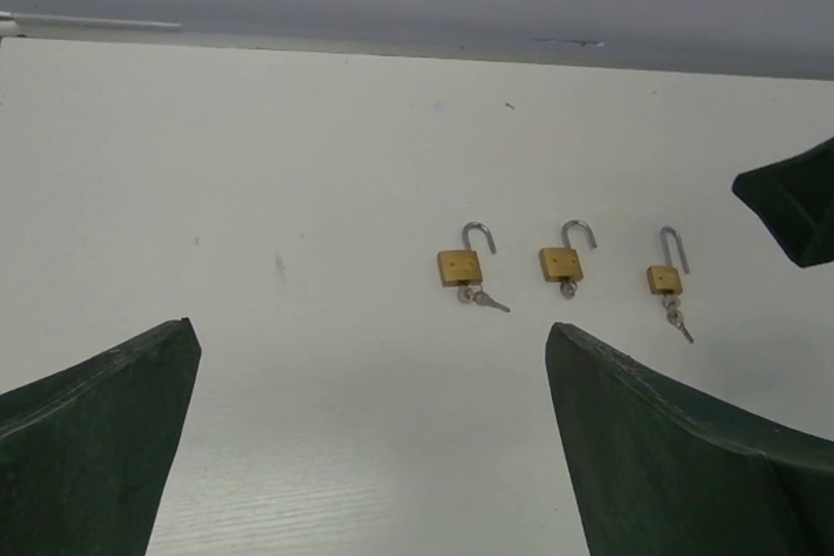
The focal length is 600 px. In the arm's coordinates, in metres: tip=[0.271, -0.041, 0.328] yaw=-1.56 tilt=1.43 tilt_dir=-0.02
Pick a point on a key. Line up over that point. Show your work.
Key: pixel (483, 299)
Spot straight below the gripper: (309, 515)
Error right in the picture ≈ 0.141 m
Error up in the picture ≈ 0.187 m
Picture right, in the arm's axes = (cos(yaw), sin(yaw)) = (cos(-1.56), sin(-1.56)) = (0.011, -1.000)
Picture up, in the arm's axes = (-sin(yaw), cos(yaw)) = (1.000, 0.011)
Move = error right × picture right + error up × picture up = 0.141 × (0.011, -1.000) + 0.187 × (1.000, 0.011) = (0.189, -0.139) m
Goal = tip + move = (0.271, -0.041) + (0.189, -0.139) = (0.460, -0.180) m
Length of the move = √(0.189² + (-0.139)²) = 0.235 m
Lined up to begin with (within 0.02 m)? 0.235 ≥ 0.02, so no
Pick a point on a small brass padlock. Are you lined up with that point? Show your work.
Small brass padlock: pixel (556, 258)
Spot straight below the gripper: (309, 515)
Error right in the picture ≈ 0.214 m
Error up in the picture ≈ 0.235 m
Picture right, in the arm's axes = (cos(yaw), sin(yaw)) = (cos(-1.56), sin(-1.56)) = (0.011, -1.000)
Picture up, in the arm's axes = (-sin(yaw), cos(yaw)) = (1.000, 0.011)
Move = error right × picture right + error up × picture up = 0.214 × (0.011, -1.000) + 0.235 × (1.000, 0.011) = (0.237, -0.211) m
Goal = tip + move = (0.271, -0.041) + (0.237, -0.211) = (0.508, -0.252) m
Length of the move = √(0.237² + (-0.211)²) = 0.317 m
Lined up (within 0.02 m)? 0.317 ≥ 0.02, so no
